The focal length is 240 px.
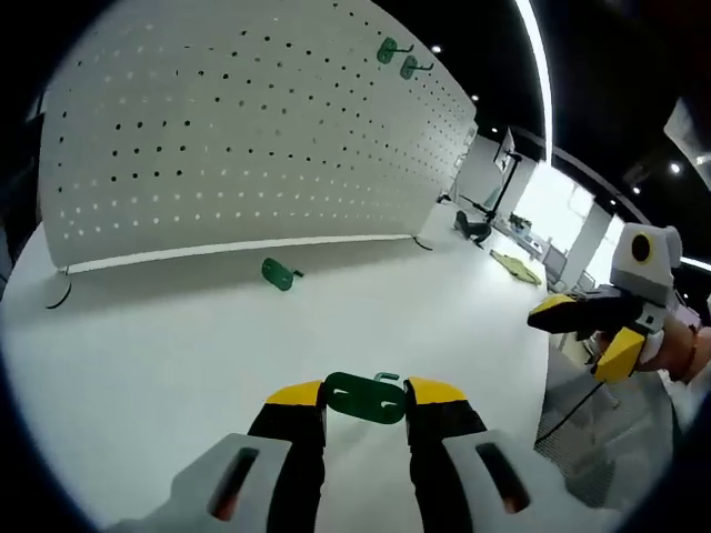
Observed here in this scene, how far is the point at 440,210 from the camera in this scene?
1.173 m

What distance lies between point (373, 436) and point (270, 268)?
0.646 ft

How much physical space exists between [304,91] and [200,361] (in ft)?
0.929

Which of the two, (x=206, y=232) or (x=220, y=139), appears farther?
(x=206, y=232)

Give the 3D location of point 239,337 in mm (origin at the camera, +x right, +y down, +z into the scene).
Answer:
(-104, 56, 177)

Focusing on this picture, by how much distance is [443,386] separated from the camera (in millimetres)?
86

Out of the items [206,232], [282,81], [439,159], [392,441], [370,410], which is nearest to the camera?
[370,410]

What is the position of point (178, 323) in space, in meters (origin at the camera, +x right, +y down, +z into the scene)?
(-0.159, 0.045, 0.155)

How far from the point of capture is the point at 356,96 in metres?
0.241

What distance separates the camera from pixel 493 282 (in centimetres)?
54.4

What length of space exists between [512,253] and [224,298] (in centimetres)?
131.1

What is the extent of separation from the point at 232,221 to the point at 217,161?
79 mm

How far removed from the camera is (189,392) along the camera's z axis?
116mm

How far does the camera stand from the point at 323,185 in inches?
12.16

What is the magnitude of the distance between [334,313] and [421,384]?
167mm

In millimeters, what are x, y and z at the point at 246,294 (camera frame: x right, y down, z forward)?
(-117, 23, 220)

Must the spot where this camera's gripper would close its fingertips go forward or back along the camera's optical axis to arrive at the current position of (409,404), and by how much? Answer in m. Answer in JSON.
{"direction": "back", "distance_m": 0.038}

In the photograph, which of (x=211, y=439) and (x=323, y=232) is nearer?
(x=211, y=439)

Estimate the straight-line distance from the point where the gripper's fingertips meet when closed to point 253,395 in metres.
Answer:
0.086

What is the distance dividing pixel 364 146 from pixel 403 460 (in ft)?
1.214

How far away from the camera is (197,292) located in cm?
19.2

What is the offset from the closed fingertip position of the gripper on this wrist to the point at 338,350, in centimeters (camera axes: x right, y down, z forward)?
(-1.9, 2.2, 8.5)

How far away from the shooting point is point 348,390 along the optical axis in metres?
0.106

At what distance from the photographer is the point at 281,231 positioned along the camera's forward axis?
30.9 centimetres

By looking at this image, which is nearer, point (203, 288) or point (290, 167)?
point (203, 288)

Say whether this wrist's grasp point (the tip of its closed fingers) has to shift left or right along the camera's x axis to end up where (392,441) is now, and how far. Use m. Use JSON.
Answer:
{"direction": "right", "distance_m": 0.027}

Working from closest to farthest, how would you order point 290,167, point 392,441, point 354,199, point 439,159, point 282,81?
1. point 392,441
2. point 282,81
3. point 290,167
4. point 354,199
5. point 439,159
